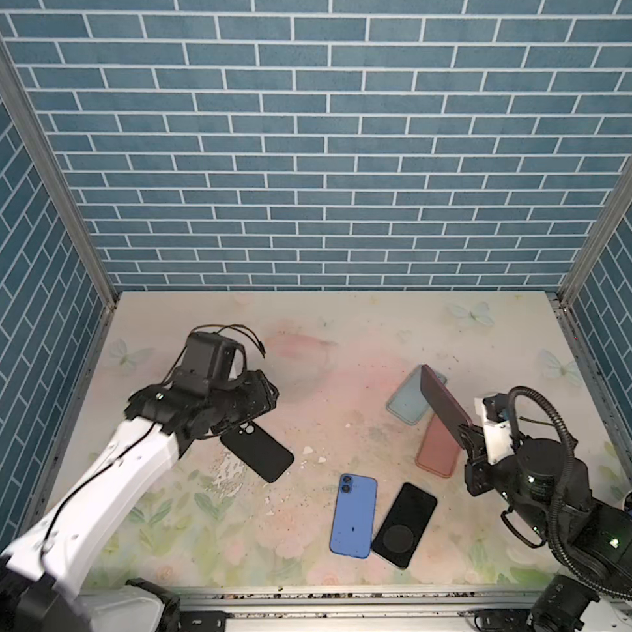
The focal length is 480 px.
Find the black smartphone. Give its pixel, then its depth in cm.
(405, 522), 87.0 cm
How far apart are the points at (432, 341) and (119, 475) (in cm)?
83.0
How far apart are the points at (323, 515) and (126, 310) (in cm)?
72.9
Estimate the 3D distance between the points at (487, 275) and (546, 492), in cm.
78.6
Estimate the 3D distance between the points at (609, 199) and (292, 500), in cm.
93.4
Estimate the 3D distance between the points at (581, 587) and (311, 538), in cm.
42.3
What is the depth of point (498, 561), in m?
0.836
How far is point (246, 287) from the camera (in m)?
1.251
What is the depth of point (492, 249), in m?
1.166
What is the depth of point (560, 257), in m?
1.187
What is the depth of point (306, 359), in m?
1.095
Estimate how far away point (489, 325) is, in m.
1.190
